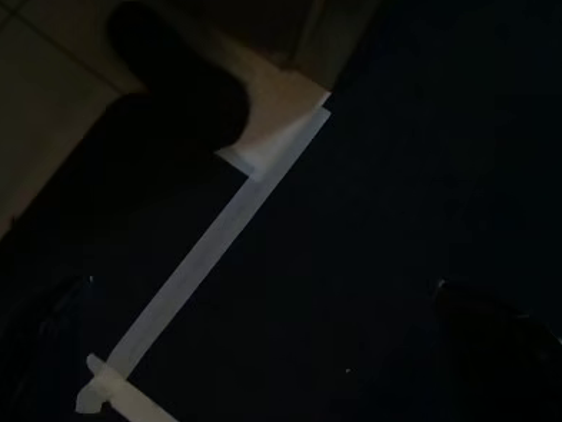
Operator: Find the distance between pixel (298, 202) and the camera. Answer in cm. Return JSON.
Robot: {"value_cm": 58}
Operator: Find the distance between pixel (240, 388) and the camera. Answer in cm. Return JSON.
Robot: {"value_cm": 54}
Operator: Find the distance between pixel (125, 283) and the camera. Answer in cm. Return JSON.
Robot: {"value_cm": 54}
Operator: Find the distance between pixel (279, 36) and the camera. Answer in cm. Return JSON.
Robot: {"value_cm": 54}
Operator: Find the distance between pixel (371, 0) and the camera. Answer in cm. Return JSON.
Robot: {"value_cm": 41}
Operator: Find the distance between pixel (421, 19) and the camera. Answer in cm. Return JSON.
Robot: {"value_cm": 63}
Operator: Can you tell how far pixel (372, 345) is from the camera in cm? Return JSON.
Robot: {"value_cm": 56}
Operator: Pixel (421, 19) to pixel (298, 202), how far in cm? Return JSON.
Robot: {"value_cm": 24}
